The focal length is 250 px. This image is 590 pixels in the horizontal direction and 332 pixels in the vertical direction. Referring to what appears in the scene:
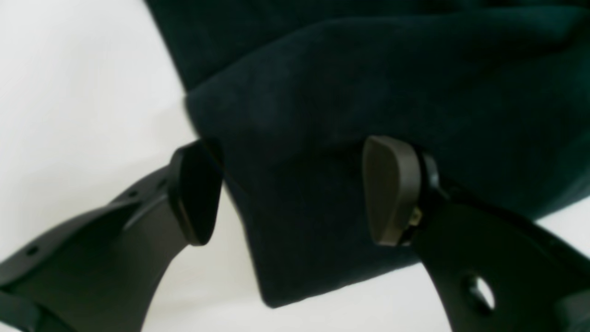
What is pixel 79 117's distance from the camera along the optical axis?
15.8 centimetres

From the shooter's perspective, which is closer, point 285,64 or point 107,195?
point 285,64

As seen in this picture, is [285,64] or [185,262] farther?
[185,262]

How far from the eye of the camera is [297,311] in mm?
162

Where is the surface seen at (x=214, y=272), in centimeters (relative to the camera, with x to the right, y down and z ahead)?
(-5.7, 6.9, 16.6)

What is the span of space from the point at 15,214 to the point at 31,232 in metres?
0.02

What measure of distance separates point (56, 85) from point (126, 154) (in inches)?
2.45

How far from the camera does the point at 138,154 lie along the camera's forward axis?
157 mm

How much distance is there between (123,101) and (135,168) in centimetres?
4.2

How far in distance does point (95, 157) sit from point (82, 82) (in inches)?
1.85

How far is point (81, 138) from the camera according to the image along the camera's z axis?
0.16 meters

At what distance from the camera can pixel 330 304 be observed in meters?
0.16

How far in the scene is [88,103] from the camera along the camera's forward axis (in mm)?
155

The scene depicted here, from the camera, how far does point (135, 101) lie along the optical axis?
0.491 ft

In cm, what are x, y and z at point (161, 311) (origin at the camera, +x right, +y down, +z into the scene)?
(-10.0, 10.3, 18.0)

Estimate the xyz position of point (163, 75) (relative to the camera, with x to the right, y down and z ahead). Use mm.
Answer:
(-79, -54, 144)

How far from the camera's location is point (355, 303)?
0.507 ft

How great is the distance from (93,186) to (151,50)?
9.9 centimetres

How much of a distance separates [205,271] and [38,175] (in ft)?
0.45

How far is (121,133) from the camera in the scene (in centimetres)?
15.6

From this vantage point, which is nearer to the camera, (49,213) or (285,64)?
(285,64)
